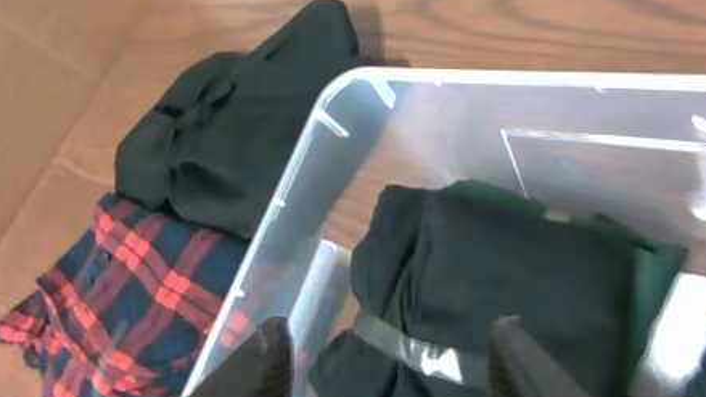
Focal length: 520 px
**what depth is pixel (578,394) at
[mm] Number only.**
67

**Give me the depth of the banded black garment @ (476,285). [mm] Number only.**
241

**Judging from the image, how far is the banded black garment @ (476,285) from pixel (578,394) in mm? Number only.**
176

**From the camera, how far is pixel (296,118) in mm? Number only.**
439

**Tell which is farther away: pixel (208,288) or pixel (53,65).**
pixel (53,65)

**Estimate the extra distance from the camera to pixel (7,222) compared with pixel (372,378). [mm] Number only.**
479

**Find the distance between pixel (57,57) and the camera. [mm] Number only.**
747

